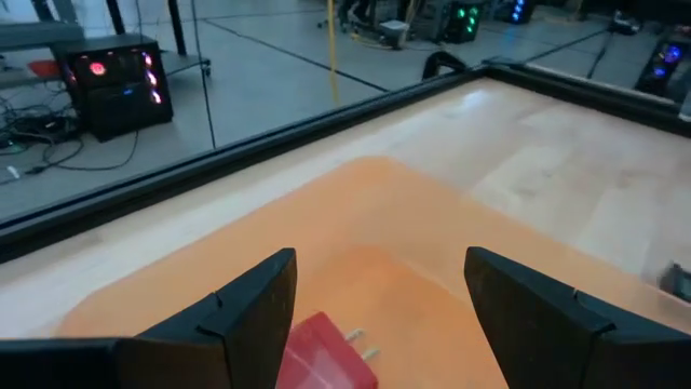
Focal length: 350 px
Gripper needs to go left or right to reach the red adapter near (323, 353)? left
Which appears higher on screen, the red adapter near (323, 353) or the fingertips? the fingertips
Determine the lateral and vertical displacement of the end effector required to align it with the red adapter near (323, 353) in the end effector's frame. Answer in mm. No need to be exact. 21 millimetres left, then 63 millimetres down
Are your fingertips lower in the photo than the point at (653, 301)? no
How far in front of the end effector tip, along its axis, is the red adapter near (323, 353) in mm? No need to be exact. 26 millimetres
